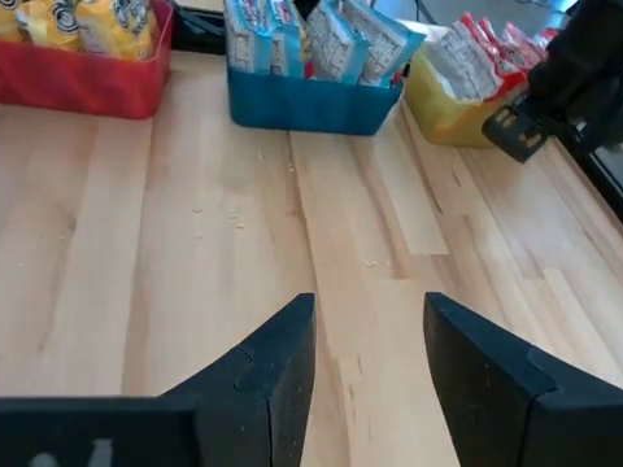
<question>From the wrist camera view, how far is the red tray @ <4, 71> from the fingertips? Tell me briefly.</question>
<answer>Close to 42.0 centimetres.</answer>
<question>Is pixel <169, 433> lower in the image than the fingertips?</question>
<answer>Yes.</answer>
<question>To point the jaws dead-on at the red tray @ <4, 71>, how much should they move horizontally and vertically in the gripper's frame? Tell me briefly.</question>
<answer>Go 29.5 centimetres left and 6.3 centimetres up.</answer>
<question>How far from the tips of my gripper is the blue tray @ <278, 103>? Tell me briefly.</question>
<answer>Around 35.7 centimetres to the blue tray @ <278, 103>.</answer>
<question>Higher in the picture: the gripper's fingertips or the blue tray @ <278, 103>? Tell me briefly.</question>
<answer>In the picture, the blue tray @ <278, 103> appears higher than the gripper's fingertips.</answer>
